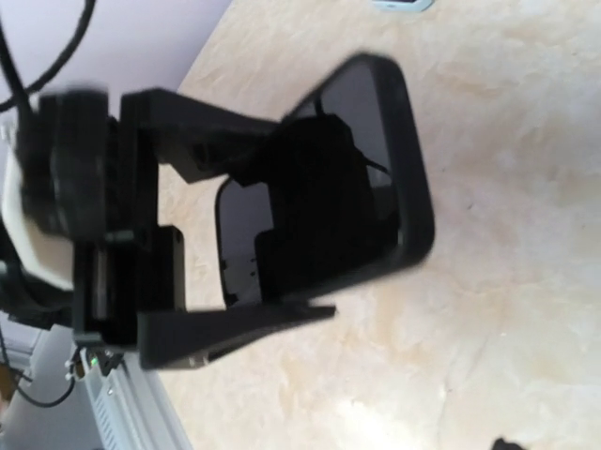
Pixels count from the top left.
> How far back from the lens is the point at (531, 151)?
27.6 cm
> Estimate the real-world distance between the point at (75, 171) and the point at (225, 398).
32.8 cm
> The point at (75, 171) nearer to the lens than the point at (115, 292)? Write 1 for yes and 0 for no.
1
